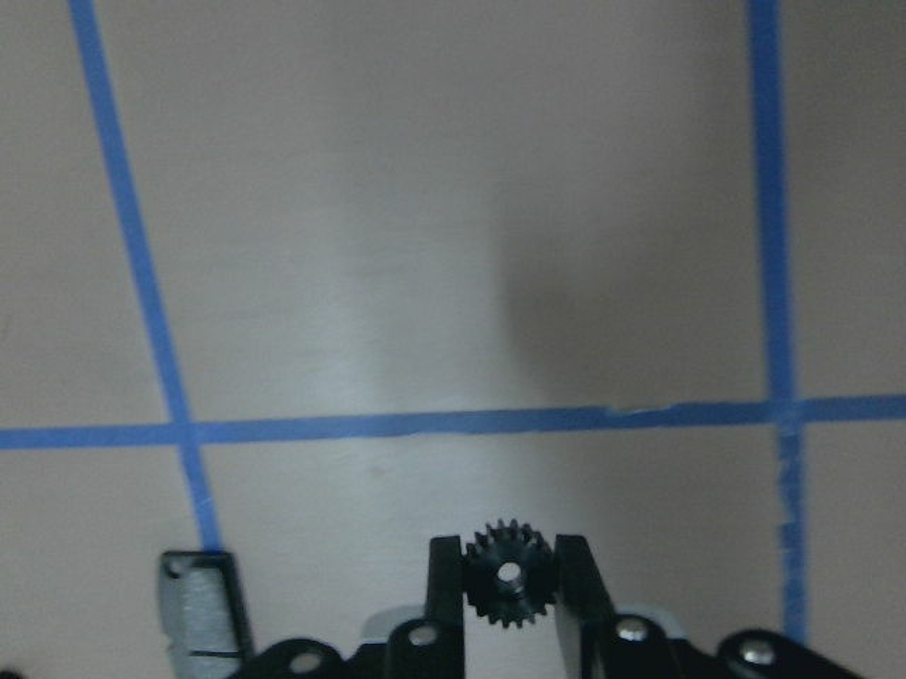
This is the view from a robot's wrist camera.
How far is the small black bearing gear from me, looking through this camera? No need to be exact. roughly 150 mm
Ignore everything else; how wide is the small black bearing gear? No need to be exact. roughly 20 mm
